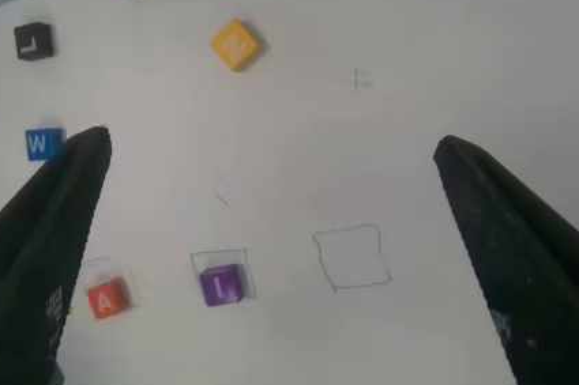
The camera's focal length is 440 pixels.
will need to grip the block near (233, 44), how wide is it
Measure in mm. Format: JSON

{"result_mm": 33}

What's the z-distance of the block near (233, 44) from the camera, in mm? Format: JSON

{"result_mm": 343}

